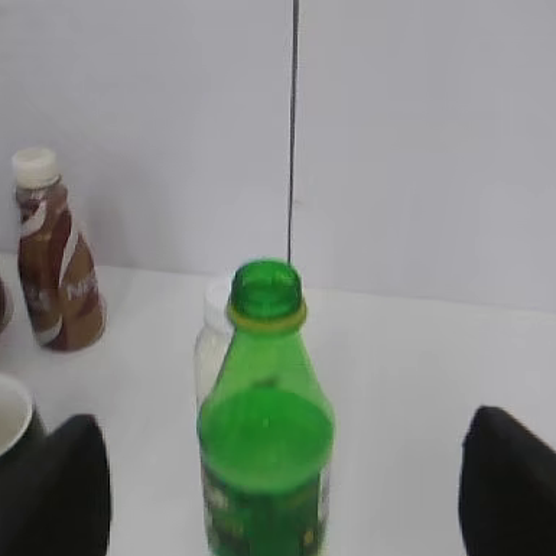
the sprite @ (262, 493) offset from gripper (L/R) ... 1cm left
depth to the sprite @ (262, 493) ... 28cm
the sprite @ (262, 493) up/down offset (gripper frame) ... 11cm down
